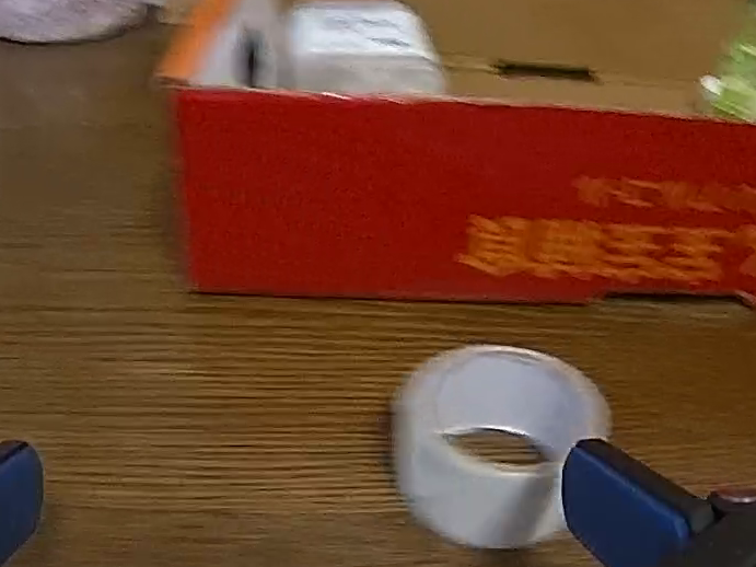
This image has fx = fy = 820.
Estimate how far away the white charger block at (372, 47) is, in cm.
35.4
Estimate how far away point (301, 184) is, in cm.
23.2
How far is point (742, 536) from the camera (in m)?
0.082
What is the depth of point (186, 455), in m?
0.200
